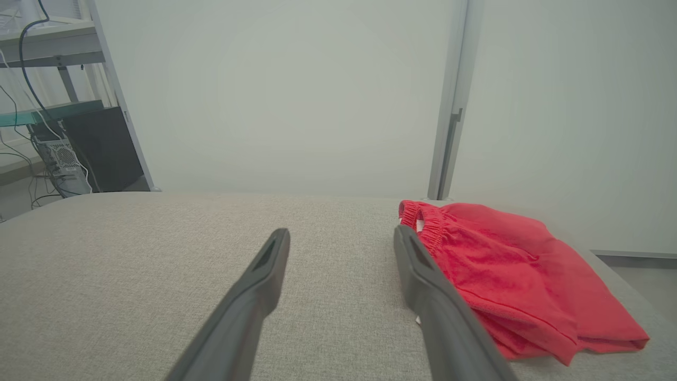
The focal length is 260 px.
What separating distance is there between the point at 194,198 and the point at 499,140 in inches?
31.58

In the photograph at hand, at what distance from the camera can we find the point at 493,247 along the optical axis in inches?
9.80

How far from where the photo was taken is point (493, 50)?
641 mm

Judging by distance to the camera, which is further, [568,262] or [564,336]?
[568,262]

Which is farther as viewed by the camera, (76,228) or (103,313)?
(76,228)

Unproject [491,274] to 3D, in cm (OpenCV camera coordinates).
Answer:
(13.8, 5.6, 23.5)

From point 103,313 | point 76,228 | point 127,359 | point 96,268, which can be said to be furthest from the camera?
point 76,228

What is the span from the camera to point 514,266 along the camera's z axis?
248 millimetres

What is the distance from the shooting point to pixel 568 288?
235mm

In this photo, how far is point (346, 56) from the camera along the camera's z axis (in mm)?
686

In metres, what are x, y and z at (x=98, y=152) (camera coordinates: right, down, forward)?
(-1.214, -0.303, 1.288)

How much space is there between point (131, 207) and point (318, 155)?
49.7 centimetres

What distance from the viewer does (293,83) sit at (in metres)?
0.732

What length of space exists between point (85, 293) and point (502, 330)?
0.439 meters

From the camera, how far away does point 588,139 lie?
0.708 metres

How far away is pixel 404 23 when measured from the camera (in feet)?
2.093

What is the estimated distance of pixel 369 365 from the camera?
223 mm

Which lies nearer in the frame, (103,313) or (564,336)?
(564,336)

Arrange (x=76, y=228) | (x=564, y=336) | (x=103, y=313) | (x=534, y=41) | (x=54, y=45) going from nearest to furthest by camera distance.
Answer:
(x=564, y=336), (x=103, y=313), (x=76, y=228), (x=534, y=41), (x=54, y=45)

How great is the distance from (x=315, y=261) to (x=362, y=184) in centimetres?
55.2

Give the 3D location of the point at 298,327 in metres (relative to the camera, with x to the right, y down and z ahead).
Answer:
(-0.039, 0.111, 0.252)

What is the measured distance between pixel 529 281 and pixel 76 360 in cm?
42.3

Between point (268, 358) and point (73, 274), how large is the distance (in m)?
0.292
